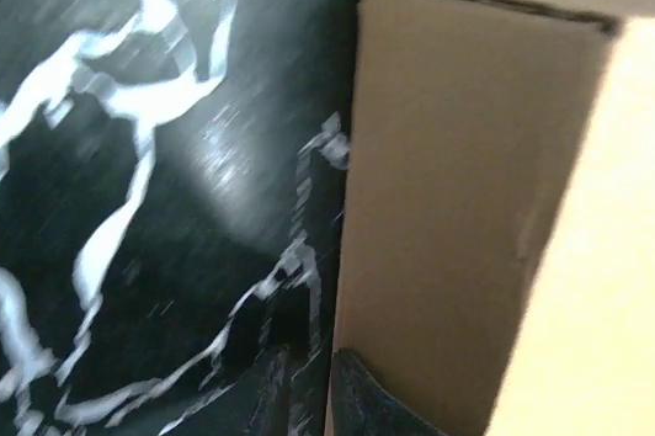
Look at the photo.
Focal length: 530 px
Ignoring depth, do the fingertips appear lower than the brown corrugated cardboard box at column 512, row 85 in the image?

Yes

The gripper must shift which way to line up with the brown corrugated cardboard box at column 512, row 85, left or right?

Right

